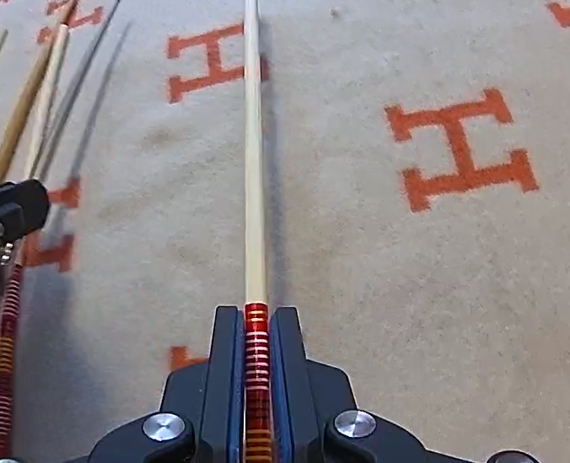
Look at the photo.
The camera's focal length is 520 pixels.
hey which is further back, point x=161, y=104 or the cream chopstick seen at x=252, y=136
Point x=161, y=104.

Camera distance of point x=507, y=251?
156 millimeters.

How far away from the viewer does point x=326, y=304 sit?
164 millimeters.

